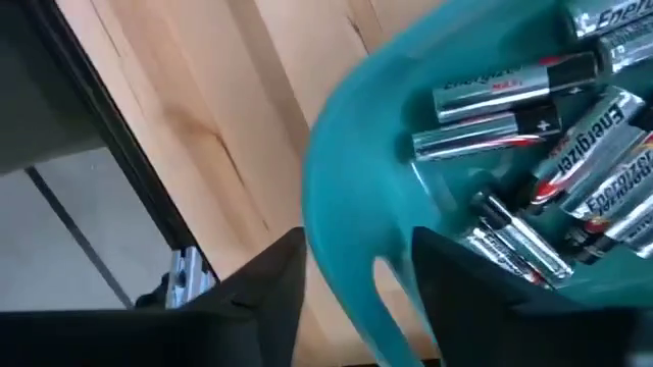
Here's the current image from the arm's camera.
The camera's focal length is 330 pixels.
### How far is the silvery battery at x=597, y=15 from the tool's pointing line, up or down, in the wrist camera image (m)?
Up: 0.068 m.

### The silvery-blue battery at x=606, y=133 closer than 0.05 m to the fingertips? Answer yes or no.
No.

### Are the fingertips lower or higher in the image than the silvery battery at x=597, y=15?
Lower.

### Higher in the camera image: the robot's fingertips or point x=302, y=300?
The robot's fingertips.

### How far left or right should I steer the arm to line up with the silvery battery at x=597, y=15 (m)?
Right: 0.069 m.

